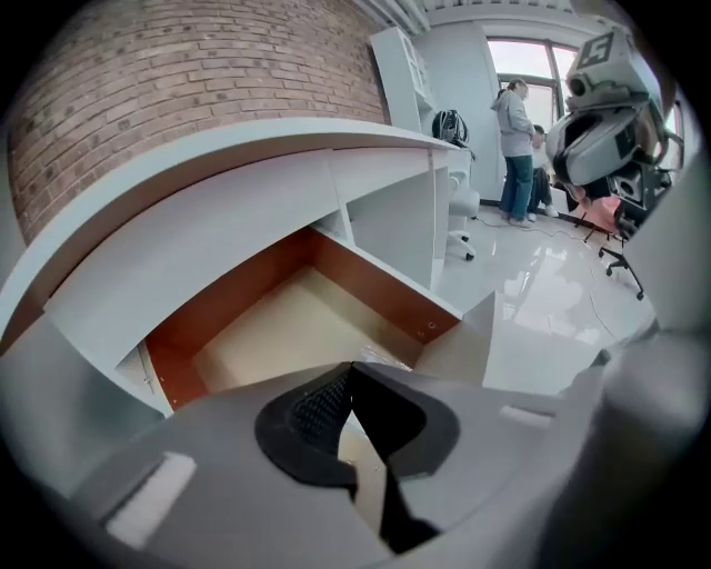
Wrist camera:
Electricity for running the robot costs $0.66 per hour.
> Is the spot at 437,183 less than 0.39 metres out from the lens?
No.
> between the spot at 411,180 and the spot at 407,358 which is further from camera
The spot at 411,180.
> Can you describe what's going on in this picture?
A gripper is held over white furniture with a drawer pulled out, in a bright room with a shiny pale floor. Two people are near the windows in the background, and part of a robot arm shows at the upper right. The view is rounded, as if through a fisheye lens.
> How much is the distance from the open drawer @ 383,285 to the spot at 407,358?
0.123 metres.
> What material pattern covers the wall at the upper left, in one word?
Brick
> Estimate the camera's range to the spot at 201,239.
0.107 metres.
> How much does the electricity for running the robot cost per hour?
It costs $0.66 per hour.
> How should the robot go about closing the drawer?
Check that nothing is sticking out, then push its front gently and evenly until it is shut.
